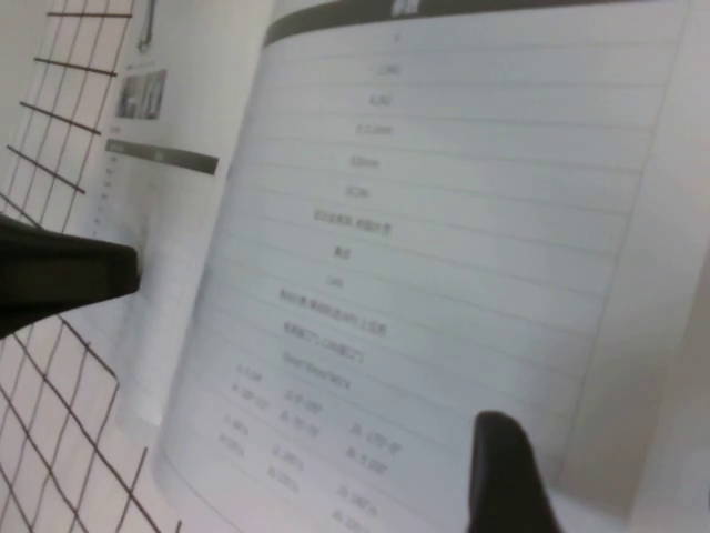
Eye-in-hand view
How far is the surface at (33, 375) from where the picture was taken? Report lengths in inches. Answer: 17.4 inches.
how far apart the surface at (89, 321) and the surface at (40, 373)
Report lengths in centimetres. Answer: 8.1 centimetres.
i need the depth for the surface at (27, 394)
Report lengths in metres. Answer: 0.444 metres.
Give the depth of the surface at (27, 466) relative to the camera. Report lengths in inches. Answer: 16.7 inches.
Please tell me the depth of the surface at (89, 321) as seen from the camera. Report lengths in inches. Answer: 14.9 inches.
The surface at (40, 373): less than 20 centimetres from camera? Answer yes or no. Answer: No.
